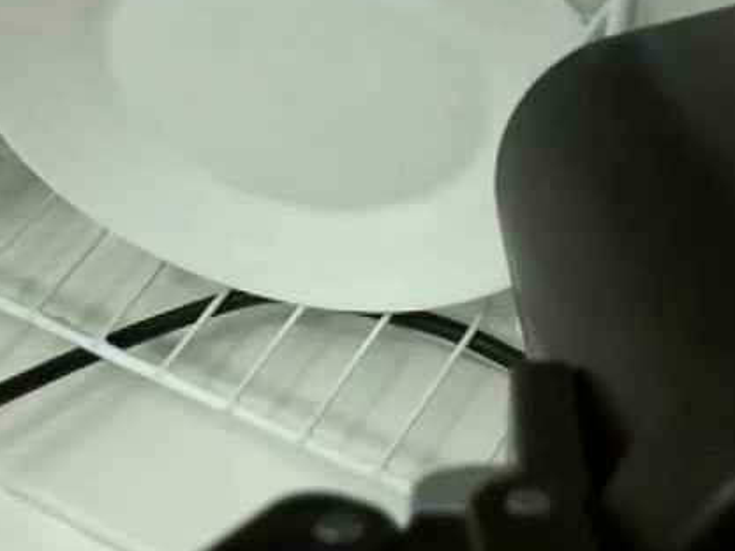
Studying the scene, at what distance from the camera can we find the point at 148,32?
431mm

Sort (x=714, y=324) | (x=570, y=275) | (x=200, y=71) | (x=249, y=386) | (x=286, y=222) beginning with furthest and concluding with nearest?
(x=249, y=386) > (x=286, y=222) > (x=200, y=71) > (x=570, y=275) > (x=714, y=324)

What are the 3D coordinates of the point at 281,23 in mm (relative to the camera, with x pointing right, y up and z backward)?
(-28, 81, -419)

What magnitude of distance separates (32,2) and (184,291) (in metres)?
0.186

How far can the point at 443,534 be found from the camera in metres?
0.130

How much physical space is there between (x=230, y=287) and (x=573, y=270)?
0.412m

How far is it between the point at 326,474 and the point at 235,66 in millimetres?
178

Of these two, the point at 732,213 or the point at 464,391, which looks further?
the point at 464,391

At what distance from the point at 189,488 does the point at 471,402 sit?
0.123 metres

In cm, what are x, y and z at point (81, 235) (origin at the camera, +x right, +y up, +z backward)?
(-13.2, 1.9, -59.3)

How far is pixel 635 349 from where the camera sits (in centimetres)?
14.1

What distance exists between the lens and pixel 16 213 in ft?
1.977

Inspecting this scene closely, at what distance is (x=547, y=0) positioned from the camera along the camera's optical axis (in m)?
0.372

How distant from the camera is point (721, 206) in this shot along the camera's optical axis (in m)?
0.145

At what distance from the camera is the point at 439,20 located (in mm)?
400

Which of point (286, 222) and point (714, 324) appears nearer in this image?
point (714, 324)

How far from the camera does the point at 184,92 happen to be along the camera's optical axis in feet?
1.488
